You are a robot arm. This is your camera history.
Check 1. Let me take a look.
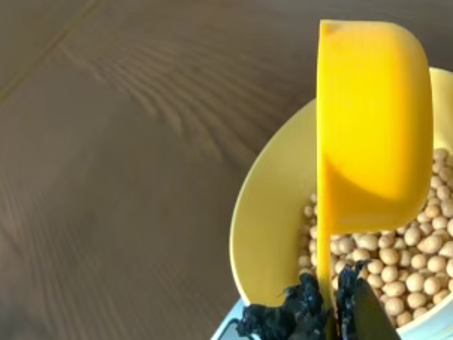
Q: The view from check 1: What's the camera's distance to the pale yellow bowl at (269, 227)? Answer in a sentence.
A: It's roughly 0.22 m from the lens.
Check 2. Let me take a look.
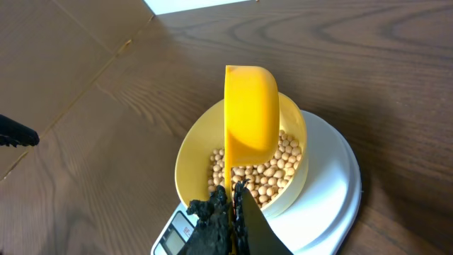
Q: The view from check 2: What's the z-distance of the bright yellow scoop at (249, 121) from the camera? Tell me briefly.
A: About 0.11 m.
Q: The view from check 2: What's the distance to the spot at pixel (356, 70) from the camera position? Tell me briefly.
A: Estimated at 0.27 m.
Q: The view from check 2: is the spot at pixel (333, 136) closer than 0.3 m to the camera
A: Yes.
